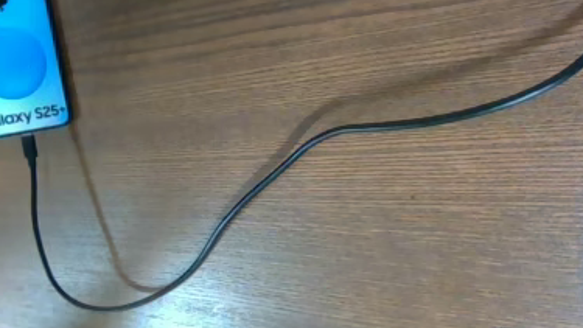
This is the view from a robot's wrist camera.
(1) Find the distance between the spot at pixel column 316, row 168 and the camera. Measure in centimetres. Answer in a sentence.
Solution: Looking through the camera, the spot at pixel column 316, row 168 is about 30.7 centimetres away.
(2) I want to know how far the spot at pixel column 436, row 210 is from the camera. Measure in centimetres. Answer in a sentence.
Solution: The camera sees the spot at pixel column 436, row 210 at a depth of 28.2 centimetres.
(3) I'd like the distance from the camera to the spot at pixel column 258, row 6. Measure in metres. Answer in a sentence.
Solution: Seen from the camera, the spot at pixel column 258, row 6 lies at a depth of 0.304 metres.
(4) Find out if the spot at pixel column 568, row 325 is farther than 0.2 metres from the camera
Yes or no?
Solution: Yes
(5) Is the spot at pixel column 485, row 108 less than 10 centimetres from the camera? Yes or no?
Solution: No
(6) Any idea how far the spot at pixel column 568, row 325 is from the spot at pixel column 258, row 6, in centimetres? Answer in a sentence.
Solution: The spot at pixel column 568, row 325 and the spot at pixel column 258, row 6 are 23.5 centimetres apart.
